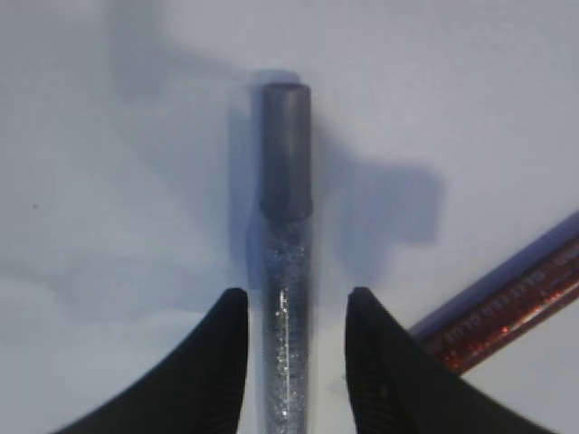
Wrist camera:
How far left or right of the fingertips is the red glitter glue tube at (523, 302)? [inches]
right 2.5
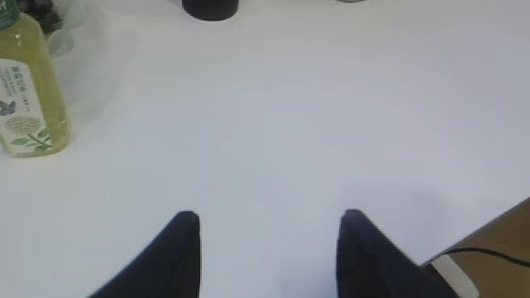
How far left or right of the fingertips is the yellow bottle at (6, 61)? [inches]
left 8.0
